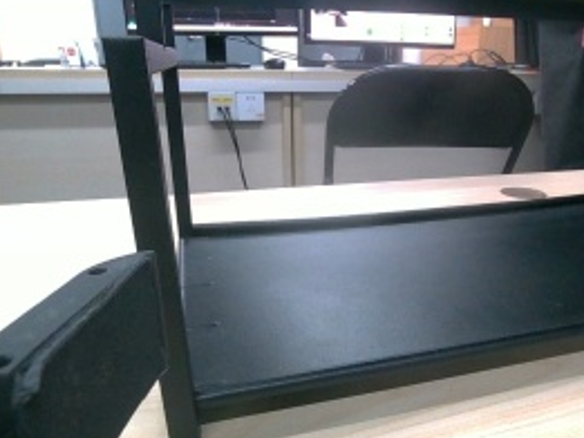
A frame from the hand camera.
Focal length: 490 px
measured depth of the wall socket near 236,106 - 154 cm
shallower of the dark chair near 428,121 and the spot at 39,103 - the dark chair near 428,121
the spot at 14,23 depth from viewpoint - 332 cm
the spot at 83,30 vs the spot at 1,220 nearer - the spot at 1,220
